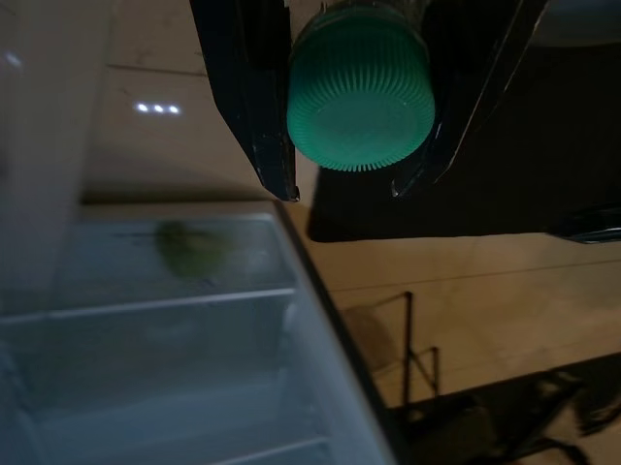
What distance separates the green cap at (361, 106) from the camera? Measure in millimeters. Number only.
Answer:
71
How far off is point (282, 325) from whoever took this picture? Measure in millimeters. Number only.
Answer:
757
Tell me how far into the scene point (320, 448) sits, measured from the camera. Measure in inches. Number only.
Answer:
24
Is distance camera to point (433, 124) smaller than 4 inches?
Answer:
yep
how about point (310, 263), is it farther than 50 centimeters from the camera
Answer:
yep
